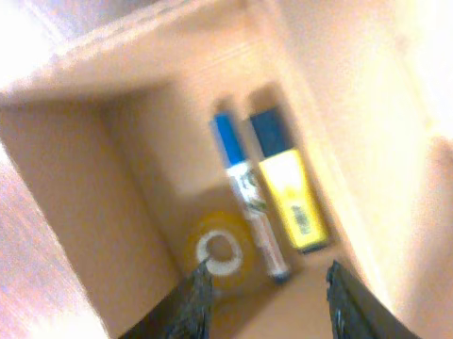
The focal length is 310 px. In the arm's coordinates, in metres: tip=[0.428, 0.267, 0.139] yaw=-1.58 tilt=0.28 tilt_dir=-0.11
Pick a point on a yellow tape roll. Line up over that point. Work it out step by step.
Yellow tape roll: pixel (223, 229)
Going straight down, the gripper lands at: (267, 185)
Offset right in the picture ≈ -0.034 m
Offset up in the picture ≈ -0.032 m
Picture right, in the arm's axes = (cos(yaw), sin(yaw)) = (cos(-1.58), sin(-1.58)) = (-0.009, -1.000)
Picture up, in the arm's axes = (-sin(yaw), cos(yaw)) = (1.000, -0.009)
Move = offset right × picture right + offset up × picture up = -0.034 × (-0.009, -1.000) + (-0.032) × (1.000, -0.009) = (-0.032, 0.034) m
Goal = tip + move = (0.428, 0.267) + (-0.032, 0.034) = (0.396, 0.301) m
Length of the move = √((-0.032)² + 0.034²) = 0.047 m
Lined up before the move (within 0.02 m)? 0.047 ≥ 0.02, so no
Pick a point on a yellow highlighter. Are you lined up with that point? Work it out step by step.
Yellow highlighter: pixel (281, 166)
Going straight down, the gripper lands at: (267, 185)
Offset right in the picture ≈ 0.010 m
Offset up in the picture ≈ 0.017 m
Picture right, in the arm's axes = (cos(yaw), sin(yaw)) = (cos(-1.58), sin(-1.58)) = (-0.009, -1.000)
Picture up, in the arm's axes = (-sin(yaw), cos(yaw)) = (1.000, -0.009)
Move = offset right × picture right + offset up × picture up = 0.010 × (-0.009, -1.000) + 0.017 × (1.000, -0.009) = (0.017, -0.010) m
Goal = tip + move = (0.428, 0.267) + (0.017, -0.010) = (0.445, 0.257) m
Length of the move = √(0.017² + (-0.010)²) = 0.01972 m
Lined up (within 0.02 m)? 0.01972 < 0.02, so yes
